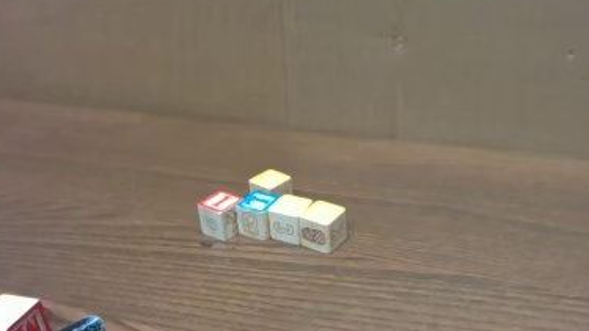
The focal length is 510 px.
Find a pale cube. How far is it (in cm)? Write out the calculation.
Pixel: (324, 225)
Edge pixels: (323, 201), (323, 251)
Size in pixels = 251 − 201 = 50 px
Actual size ≈ 4.3 cm
Depth = focal length × actual size ÷ size in pixels = 510 × 4.3 ÷ 50 = 43.9 cm
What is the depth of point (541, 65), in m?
0.559
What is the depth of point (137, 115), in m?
0.756
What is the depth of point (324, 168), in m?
0.577
